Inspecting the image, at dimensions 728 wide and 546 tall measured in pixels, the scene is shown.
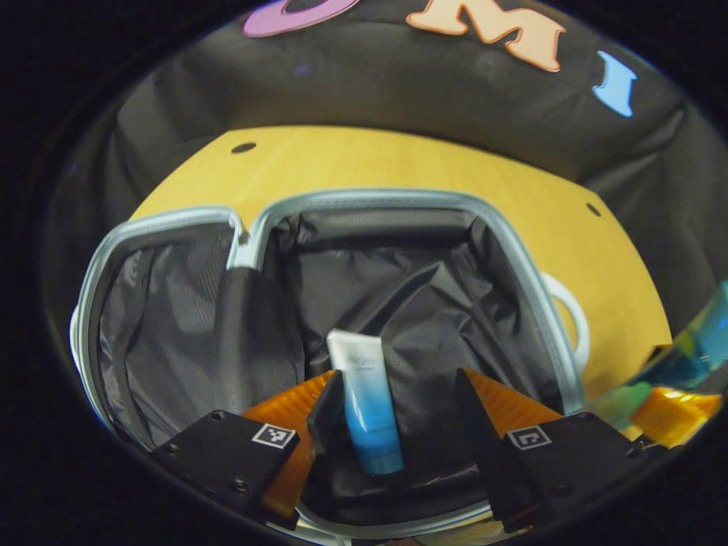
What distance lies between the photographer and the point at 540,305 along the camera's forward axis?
0.149m

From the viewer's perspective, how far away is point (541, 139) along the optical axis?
0.390 metres

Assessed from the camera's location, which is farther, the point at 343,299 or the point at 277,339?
the point at 343,299

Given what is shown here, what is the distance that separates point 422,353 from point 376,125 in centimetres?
52.4

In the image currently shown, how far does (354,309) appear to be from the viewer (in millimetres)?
206

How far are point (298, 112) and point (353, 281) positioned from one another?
48.6 cm

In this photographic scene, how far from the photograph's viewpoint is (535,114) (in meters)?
0.332

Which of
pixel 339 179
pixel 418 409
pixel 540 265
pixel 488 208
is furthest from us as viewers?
pixel 339 179

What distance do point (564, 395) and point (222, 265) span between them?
0.946 feet

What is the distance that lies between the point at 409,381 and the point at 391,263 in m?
0.126

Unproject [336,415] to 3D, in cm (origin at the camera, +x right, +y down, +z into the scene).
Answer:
(-1.9, 8.9, 11.3)

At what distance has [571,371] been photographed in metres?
0.112

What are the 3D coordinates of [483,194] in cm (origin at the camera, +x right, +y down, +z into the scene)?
(19.7, -15.4, 35.6)

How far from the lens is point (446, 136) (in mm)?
455

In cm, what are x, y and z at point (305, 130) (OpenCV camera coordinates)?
(-14.9, -36.5, 45.3)

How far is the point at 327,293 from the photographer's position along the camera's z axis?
8.35 inches

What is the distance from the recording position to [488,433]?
0.201ft

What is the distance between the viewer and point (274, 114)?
1.378 ft

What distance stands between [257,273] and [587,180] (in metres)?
0.847

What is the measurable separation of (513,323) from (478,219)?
122 millimetres

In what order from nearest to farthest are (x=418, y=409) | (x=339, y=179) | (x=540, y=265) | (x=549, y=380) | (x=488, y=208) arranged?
(x=549, y=380)
(x=418, y=409)
(x=488, y=208)
(x=540, y=265)
(x=339, y=179)

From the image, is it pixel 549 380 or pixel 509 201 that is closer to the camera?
pixel 549 380

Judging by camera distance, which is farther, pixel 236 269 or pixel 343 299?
pixel 343 299
